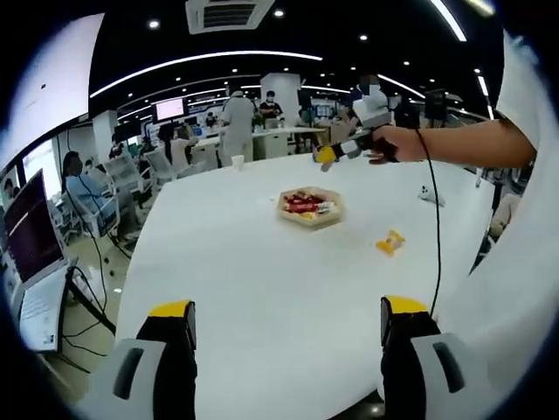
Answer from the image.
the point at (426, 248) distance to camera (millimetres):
366
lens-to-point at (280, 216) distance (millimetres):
545
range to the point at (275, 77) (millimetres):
4678
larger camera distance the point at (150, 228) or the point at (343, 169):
point at (343, 169)
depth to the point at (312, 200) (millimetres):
575
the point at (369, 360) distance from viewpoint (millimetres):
184
